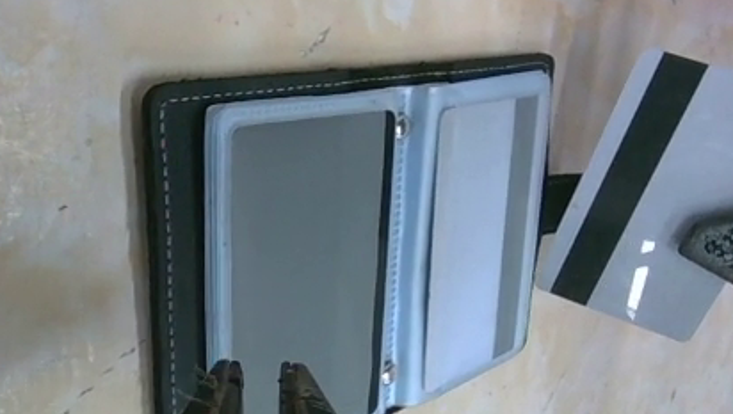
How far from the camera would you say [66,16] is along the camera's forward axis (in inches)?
5.46

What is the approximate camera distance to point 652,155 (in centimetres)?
25.1

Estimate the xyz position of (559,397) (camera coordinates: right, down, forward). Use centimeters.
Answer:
(8.0, 8.0, 32.9)

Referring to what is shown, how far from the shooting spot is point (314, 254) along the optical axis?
0.18m

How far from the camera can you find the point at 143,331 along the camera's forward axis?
162 mm

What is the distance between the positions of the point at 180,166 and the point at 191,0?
1.35 inches

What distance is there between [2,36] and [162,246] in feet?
0.17

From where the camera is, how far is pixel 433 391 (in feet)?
0.78

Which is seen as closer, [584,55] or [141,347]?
[141,347]

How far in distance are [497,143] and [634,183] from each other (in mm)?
50

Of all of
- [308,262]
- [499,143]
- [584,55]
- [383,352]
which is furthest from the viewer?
[584,55]

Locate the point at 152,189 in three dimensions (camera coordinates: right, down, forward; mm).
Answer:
(-44, -4, 153)

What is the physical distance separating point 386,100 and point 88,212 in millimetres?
81

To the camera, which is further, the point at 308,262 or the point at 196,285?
the point at 308,262

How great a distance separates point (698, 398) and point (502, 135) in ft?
1.01

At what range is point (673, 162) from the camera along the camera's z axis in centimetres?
25.1

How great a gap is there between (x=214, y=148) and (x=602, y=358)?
252 millimetres

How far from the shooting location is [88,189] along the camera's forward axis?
147mm

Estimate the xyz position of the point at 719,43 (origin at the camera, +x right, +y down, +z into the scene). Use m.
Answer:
(0.155, -0.071, 0.374)

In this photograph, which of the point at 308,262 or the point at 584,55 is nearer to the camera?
the point at 308,262

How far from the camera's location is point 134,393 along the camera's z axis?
0.16 m

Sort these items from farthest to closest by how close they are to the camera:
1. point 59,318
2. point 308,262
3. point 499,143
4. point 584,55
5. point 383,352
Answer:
point 584,55, point 499,143, point 383,352, point 308,262, point 59,318

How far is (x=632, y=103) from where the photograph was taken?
248 mm
